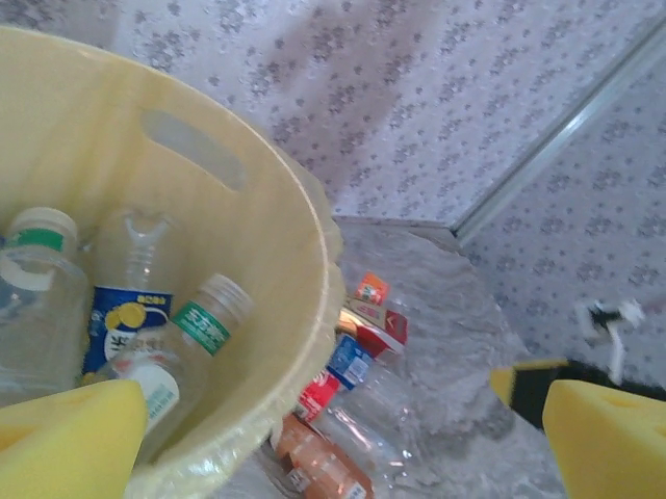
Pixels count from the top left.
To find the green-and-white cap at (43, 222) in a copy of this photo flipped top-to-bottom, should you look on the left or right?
left

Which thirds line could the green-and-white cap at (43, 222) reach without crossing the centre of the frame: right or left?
left

